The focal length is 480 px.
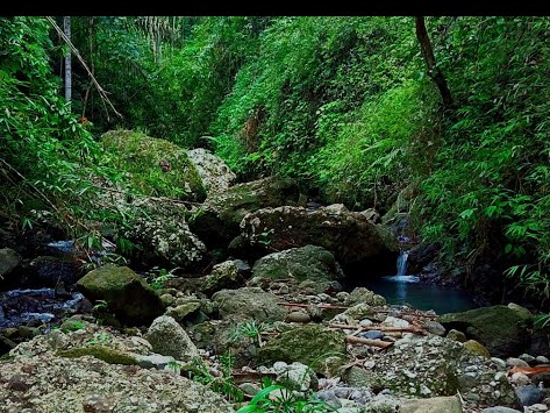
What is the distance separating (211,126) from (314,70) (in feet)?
8.55

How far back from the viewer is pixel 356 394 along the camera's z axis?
1.99m

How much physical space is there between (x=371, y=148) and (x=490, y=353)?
2672 millimetres

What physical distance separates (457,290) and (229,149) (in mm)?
5999

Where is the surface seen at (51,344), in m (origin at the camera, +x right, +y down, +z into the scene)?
(-1.17, 0.73, 2.42)

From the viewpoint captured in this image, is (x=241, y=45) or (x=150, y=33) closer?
(x=150, y=33)

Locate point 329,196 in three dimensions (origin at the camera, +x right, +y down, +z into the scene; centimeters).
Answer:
(85, -16, 754)

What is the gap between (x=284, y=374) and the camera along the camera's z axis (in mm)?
2128

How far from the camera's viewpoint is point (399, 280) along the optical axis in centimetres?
499

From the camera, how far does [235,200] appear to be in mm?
6257

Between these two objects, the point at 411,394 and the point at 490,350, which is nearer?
the point at 411,394

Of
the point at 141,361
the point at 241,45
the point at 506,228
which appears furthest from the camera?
the point at 241,45

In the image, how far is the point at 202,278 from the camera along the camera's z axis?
15.3 feet

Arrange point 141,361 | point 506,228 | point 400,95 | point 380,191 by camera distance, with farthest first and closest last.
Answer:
point 380,191, point 400,95, point 506,228, point 141,361

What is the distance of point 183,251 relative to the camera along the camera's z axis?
17.1ft

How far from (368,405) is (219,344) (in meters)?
1.21

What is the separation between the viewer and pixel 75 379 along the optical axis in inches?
60.1

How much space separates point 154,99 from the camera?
8.89 metres

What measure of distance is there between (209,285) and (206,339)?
1.33m

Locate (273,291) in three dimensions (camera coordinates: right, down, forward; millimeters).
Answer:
(-12, 757, 4234)

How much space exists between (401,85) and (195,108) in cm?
532

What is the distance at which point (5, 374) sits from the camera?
154 centimetres

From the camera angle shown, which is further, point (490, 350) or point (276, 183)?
point (276, 183)
